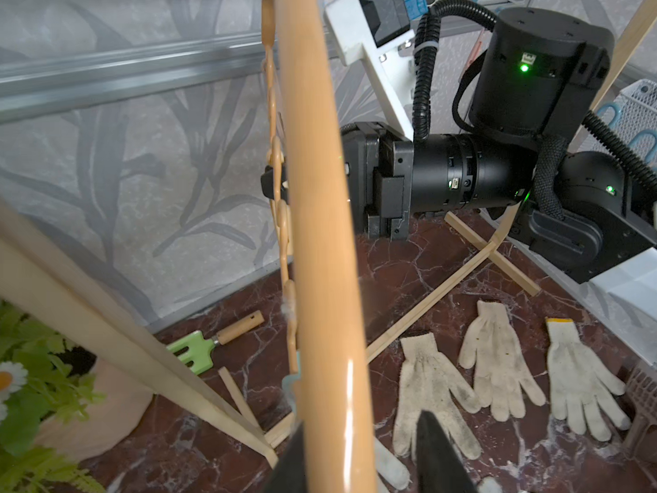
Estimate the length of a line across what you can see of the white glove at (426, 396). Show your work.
Actual size: about 13.9 cm
Opposite edges: (399, 397), (476, 395)
Size in the image = sqrt((476 - 399)^2 + (397 - 395)^2) = 77 px
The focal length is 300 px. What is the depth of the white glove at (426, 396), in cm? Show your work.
Distance from the camera = focal length * actual size / size in the image = 300 * 13.9 / 77 = 54.2 cm
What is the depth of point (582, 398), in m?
0.553
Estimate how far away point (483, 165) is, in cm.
22.1
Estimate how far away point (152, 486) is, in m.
0.410
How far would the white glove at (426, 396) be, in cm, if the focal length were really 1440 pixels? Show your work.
Distance from the camera = focal length * actual size / size in the image = 1440 * 13.9 / 77 = 259.9 cm
